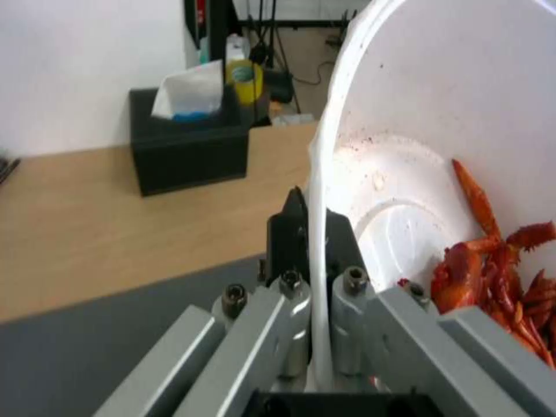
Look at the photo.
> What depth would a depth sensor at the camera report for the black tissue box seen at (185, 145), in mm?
504 mm
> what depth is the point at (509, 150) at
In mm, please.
207 mm
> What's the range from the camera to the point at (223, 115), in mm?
556 mm
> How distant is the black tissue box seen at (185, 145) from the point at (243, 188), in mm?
139 mm
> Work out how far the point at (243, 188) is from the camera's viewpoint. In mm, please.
593 mm
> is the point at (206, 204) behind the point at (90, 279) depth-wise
yes
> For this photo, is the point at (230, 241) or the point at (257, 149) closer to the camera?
the point at (230, 241)
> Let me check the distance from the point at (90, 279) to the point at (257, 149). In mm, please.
383 mm
